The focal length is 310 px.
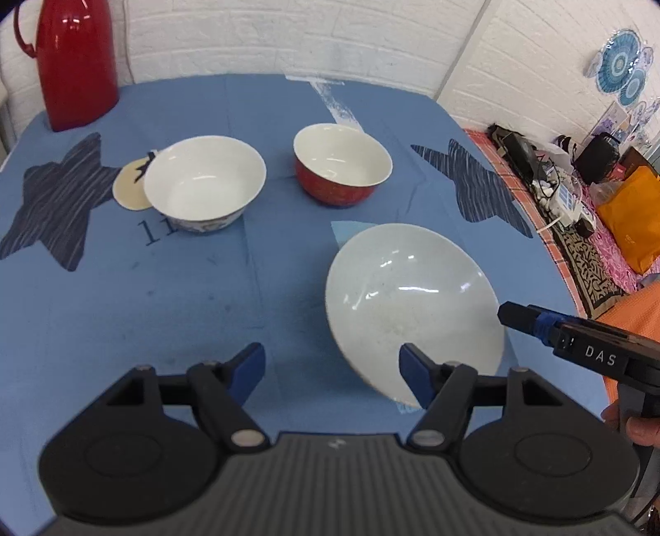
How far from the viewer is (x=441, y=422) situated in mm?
65

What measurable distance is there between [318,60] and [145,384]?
61.0 centimetres

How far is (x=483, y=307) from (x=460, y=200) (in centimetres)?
21.8

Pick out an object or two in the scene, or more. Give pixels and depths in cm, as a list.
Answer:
- big pale bowl (413, 305): 27.0 cm

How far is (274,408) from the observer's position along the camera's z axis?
214 mm

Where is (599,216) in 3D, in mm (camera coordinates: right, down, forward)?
(985, -219, 841)

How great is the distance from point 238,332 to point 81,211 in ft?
0.76

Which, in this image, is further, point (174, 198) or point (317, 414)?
point (174, 198)

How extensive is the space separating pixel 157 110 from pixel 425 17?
526 millimetres

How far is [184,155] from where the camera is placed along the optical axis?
26.2 centimetres

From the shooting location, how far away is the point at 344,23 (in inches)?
16.82

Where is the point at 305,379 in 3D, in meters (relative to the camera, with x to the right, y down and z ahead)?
(-0.028, 0.083, 0.233)

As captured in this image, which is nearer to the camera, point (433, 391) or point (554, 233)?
point (433, 391)

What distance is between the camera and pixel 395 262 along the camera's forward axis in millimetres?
269

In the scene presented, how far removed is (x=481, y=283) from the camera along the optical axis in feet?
0.85

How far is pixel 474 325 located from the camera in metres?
0.25

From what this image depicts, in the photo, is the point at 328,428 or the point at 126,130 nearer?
the point at 328,428

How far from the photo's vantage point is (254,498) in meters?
0.04
